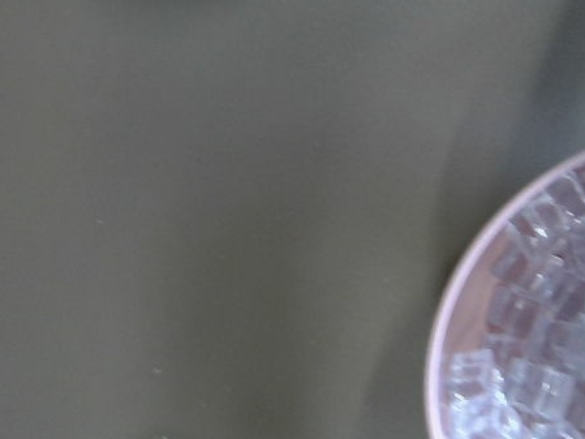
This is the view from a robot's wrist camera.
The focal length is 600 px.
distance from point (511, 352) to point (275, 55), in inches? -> 7.8 in
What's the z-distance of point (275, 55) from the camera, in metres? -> 0.330 m
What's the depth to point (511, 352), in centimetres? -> 28.7 cm
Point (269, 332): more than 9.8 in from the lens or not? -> Yes
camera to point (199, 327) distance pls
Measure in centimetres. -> 34.3 cm
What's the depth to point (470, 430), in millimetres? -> 260 mm
